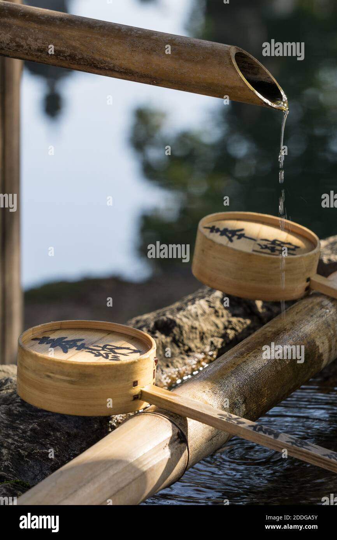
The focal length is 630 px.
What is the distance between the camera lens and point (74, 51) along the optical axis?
2207 mm

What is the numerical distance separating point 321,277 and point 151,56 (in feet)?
5.86

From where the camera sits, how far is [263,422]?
10.2ft

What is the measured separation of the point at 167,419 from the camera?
2.19 meters

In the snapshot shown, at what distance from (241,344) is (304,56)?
8.31 meters

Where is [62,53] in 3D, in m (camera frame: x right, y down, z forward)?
(-0.37, -0.76, 2.22)

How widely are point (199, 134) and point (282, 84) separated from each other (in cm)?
203

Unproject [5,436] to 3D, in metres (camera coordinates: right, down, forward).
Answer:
(-0.60, 0.61, 2.33)

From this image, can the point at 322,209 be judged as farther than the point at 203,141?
No

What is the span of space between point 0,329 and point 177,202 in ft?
22.2

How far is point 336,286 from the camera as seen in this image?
342 cm

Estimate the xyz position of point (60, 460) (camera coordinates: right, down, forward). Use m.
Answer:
(-0.41, 0.72, 2.38)

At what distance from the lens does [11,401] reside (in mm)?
2512

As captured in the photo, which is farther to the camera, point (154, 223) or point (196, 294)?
point (154, 223)

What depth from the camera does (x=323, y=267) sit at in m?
4.18

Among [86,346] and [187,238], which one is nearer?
[86,346]

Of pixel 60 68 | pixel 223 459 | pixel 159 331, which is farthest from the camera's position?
pixel 60 68

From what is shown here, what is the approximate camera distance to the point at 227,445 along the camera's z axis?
111 inches

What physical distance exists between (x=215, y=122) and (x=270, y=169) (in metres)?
1.49

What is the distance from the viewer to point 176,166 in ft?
37.4

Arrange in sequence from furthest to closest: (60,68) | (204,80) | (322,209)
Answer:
(60,68), (322,209), (204,80)

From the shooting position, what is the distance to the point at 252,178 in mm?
10258

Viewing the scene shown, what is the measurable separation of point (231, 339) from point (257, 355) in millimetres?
921
